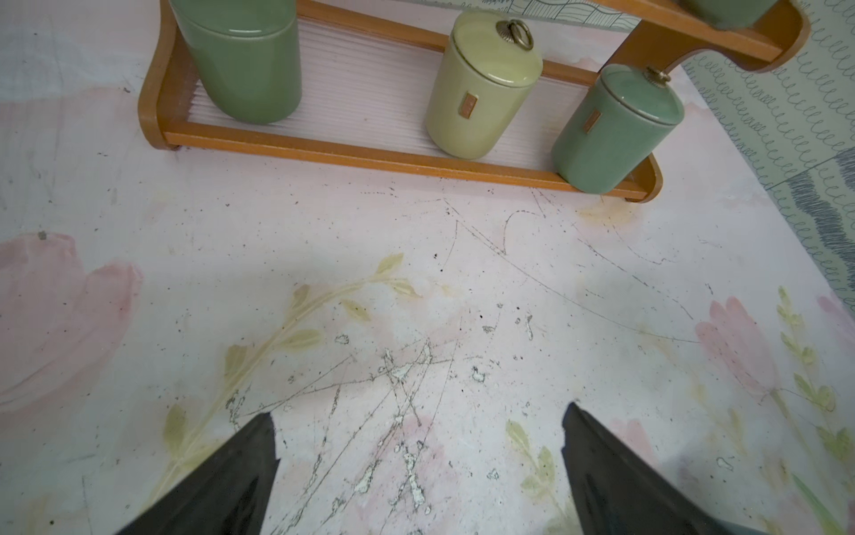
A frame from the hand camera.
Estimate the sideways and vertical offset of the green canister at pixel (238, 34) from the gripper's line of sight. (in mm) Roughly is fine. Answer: left by 115 mm and up by 121 mm
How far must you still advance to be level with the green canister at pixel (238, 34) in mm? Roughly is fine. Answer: 166 mm
